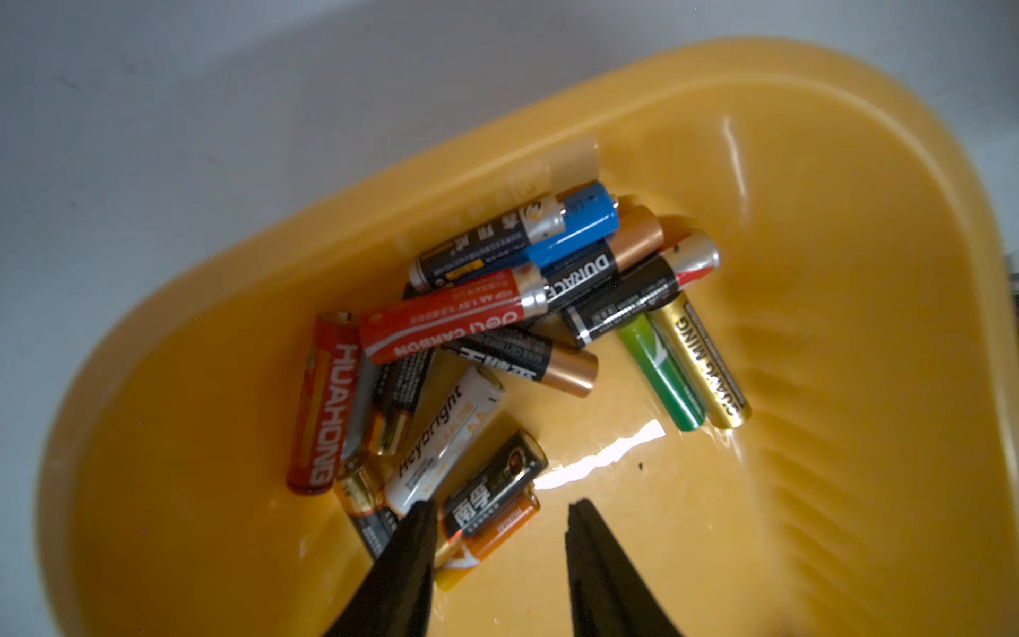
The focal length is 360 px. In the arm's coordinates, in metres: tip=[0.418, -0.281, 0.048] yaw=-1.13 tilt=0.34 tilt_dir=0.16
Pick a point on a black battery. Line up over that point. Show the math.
Black battery: at (497, 480)
Going straight down, the gripper lands at: (500, 479)
Offset right in the picture ≈ -0.001 m
Offset up in the picture ≈ 0.000 m
Picture right, in the arm's axes = (cos(yaw), sin(yaw)) = (cos(-1.13), sin(-1.13)) = (0.427, -0.904)
Picture up, in the arm's axes = (-sin(yaw), cos(yaw)) = (0.904, 0.427)
Move = offset right × picture right + offset up × picture up = -0.001 × (0.427, -0.904) + 0.000 × (0.904, 0.427) = (0.000, 0.001) m
Target = tip + move = (0.418, -0.281) + (0.000, 0.001) = (0.418, -0.280) m
Distance to move = √(0.000² + 0.001²) = 0.001 m
Lined up to begin with (within 0.02 m)? 0.001 < 0.02, so yes
